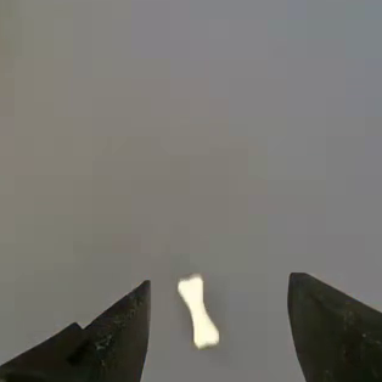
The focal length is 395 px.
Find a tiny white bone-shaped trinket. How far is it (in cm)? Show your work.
Position in the image: (196, 312)
Edges: (188, 277), (209, 347)
Size in the image = sqrt((209 - 188)^2 + (347 - 277)^2) = 73 px
Physical size ≈ 2.7 cm
Depth = focal length * physical size / size in the image = 395 * 2.7 / 73 = 14.6 cm
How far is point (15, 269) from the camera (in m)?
0.142
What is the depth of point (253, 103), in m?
0.171
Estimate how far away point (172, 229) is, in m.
0.154
